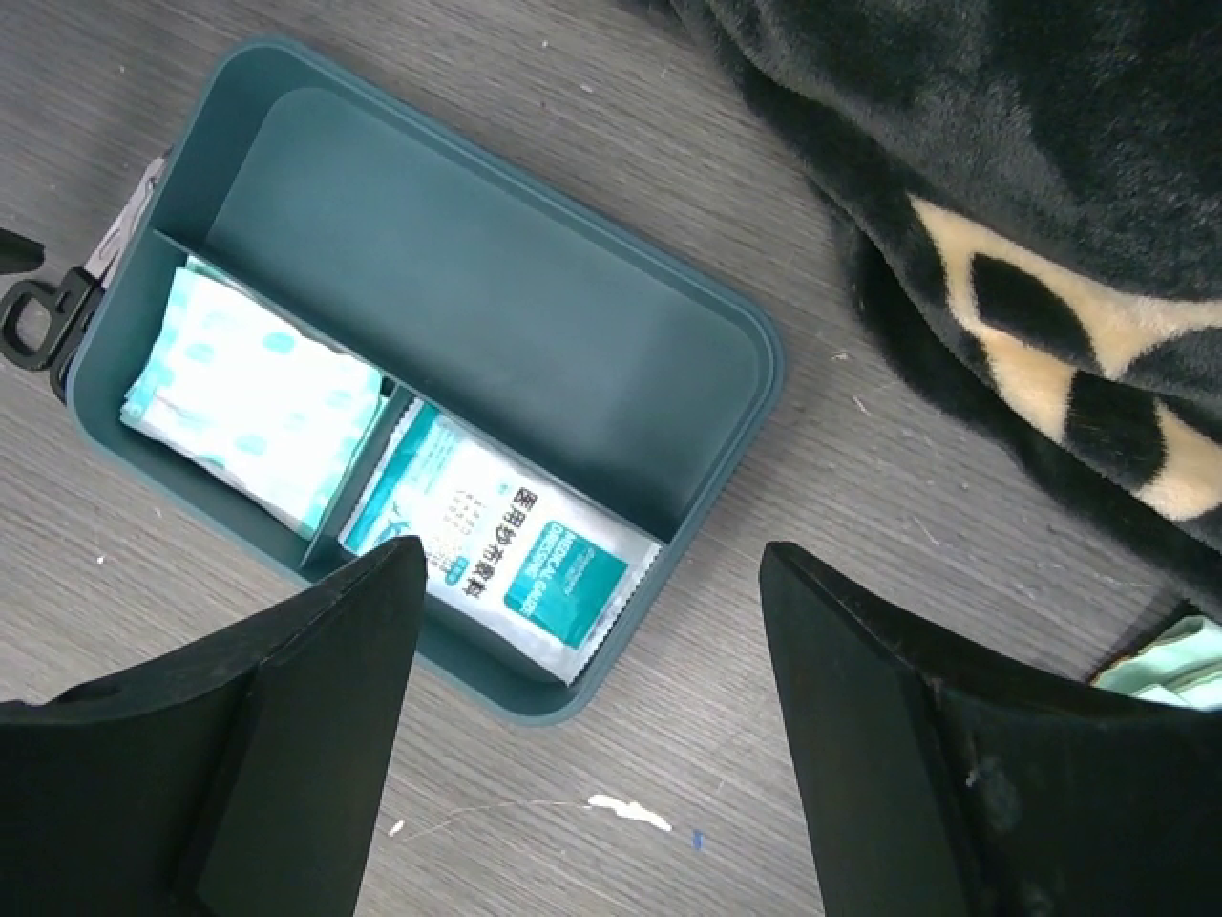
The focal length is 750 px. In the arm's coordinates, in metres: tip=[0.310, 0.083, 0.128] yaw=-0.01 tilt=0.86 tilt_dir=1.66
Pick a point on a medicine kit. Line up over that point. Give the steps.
Medicine kit: at (464, 363)
Going straight down, the gripper lands at: (634, 512)
Gap right in the picture ≈ -0.061 m
Gap up in the picture ≈ 0.053 m
Picture right, in the arm's axes = (cos(yaw), sin(yaw)) = (cos(-0.01), sin(-0.01)) = (1.000, -0.010)
Picture up, in the arm's axes = (-sin(yaw), cos(yaw)) = (0.010, 1.000)
Move = gap right * picture right + gap up * picture up = -0.061 * (1.000, -0.010) + 0.053 * (0.010, 1.000) = (-0.060, 0.054) m
New position = tip + move = (0.310, 0.083) + (-0.060, 0.054) = (0.250, 0.137) m
Distance to move = sqrt((-0.060)^2 + 0.054^2) = 0.081 m
Lined up before the move (within 0.02 m)? 0.081 >= 0.02, so no
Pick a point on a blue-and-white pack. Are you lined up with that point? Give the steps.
Blue-and-white pack: at (527, 558)
Going straight down, the gripper lands at: (634, 512)
Gap right in the picture ≈ -0.037 m
Gap up in the picture ≈ -0.015 m
Picture right, in the arm's axes = (cos(yaw), sin(yaw)) = (cos(-0.01), sin(-0.01)) = (1.000, -0.010)
Picture up, in the arm's axes = (-sin(yaw), cos(yaw)) = (0.010, 1.000)
Move = gap right * picture right + gap up * picture up = -0.037 * (1.000, -0.010) + (-0.015) * (0.010, 1.000) = (-0.037, -0.015) m
New position = tip + move = (0.310, 0.083) + (-0.037, -0.015) = (0.273, 0.068) m
Distance to move = sqrt((-0.037)^2 + (-0.015)^2) = 0.040 m
Lined up (within 0.02 m)? 0.040 >= 0.02, so no
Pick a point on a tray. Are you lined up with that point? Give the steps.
Tray: at (510, 310)
Going straight down, the gripper lands at: (634, 512)
Gap right in the picture ≈ -0.044 m
Gap up in the picture ≈ 0.072 m
Picture right, in the arm's axes = (cos(yaw), sin(yaw)) = (cos(-0.01), sin(-0.01)) = (1.000, -0.010)
Picture up, in the arm's axes = (-sin(yaw), cos(yaw)) = (0.010, 1.000)
Move = gap right * picture right + gap up * picture up = -0.044 * (1.000, -0.010) + 0.072 * (0.010, 1.000) = (-0.043, 0.072) m
New position = tip + move = (0.310, 0.083) + (-0.043, 0.072) = (0.267, 0.155) m
Distance to move = sqrt((-0.043)^2 + 0.072^2) = 0.084 m
Lined up (within 0.02 m)? 0.084 >= 0.02, so no
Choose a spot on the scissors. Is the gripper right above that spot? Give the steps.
Scissors: at (69, 304)
Going straight down, the gripper lands at: (634, 512)
Gap right in the picture ≈ -0.220 m
Gap up in the picture ≈ 0.080 m
Picture right, in the arm's axes = (cos(yaw), sin(yaw)) = (cos(-0.01), sin(-0.01)) = (1.000, -0.010)
Picture up, in the arm's axes = (-sin(yaw), cos(yaw)) = (0.010, 1.000)
Move = gap right * picture right + gap up * picture up = -0.220 * (1.000, -0.010) + 0.080 * (0.010, 1.000) = (-0.219, 0.082) m
New position = tip + move = (0.310, 0.083) + (-0.219, 0.082) = (0.091, 0.165) m
Distance to move = sqrt((-0.219)^2 + 0.082^2) = 0.234 m
Lined up (within 0.02 m)? 0.234 >= 0.02, so no
